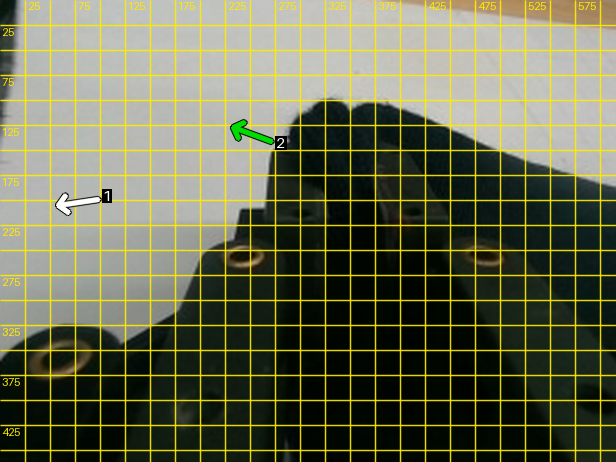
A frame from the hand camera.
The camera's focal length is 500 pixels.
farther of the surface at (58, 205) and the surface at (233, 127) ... The surface at (233, 127).
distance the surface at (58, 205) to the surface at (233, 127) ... 83 mm.
